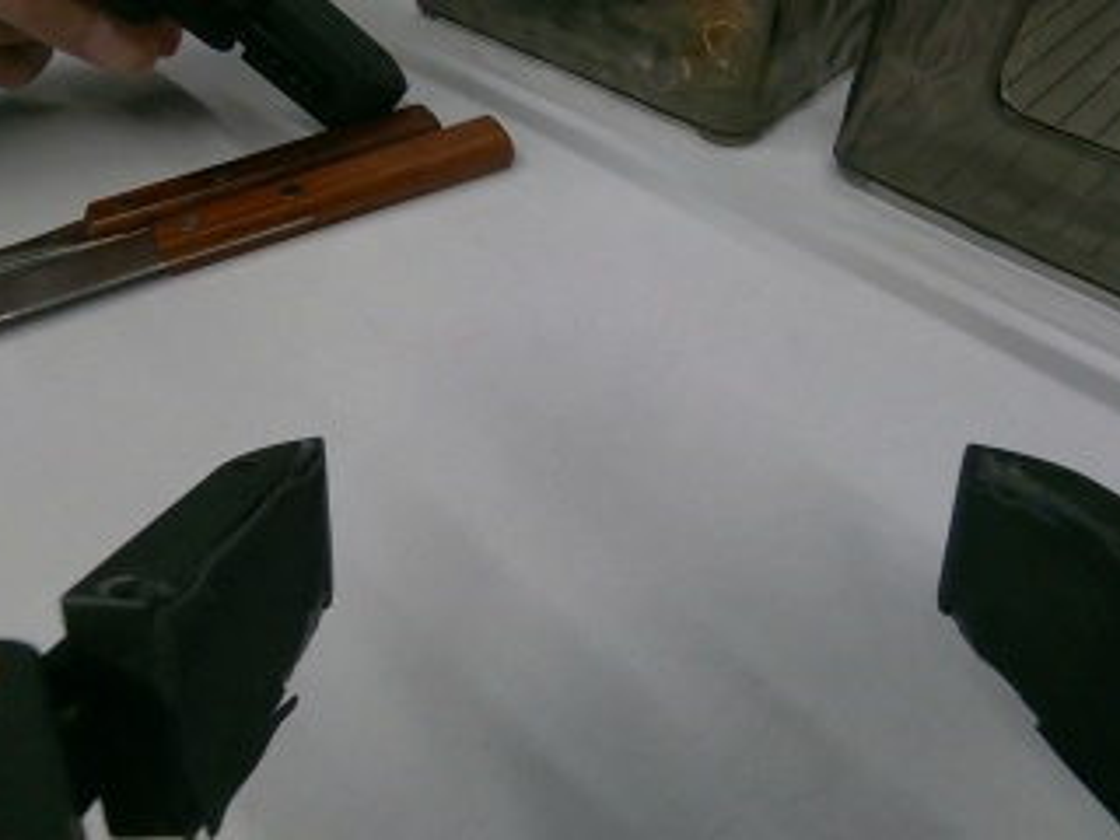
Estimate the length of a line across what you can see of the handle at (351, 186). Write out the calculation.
Real size: about 9.7 cm
Endpoints: (157, 249), (507, 137)
Size in pixels = sqrt((507 - 157)^2 + (249 - 137)^2) = 367 px
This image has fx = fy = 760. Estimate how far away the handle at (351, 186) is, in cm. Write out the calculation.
Distance from the camera = focal length * real size / size in pixels = 760 * 9.7 / 367 = 20.1 cm
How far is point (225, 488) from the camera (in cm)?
7.8
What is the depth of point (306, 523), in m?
0.082
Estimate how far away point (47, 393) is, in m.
0.173
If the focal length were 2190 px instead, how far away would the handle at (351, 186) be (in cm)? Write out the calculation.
Distance from the camera = focal length * real size / size in pixels = 2190 * 9.7 / 367 = 57.9 cm
